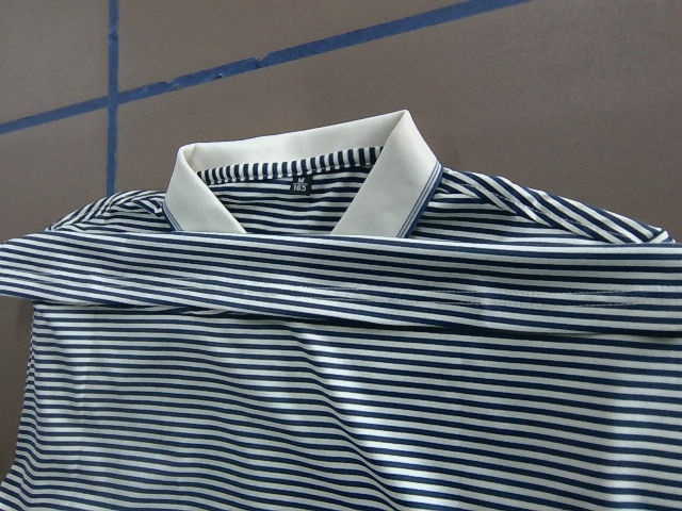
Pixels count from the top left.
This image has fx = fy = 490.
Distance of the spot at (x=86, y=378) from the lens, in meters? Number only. 0.325
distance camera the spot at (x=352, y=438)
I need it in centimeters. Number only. 26.9
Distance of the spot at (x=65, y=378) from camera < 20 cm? no
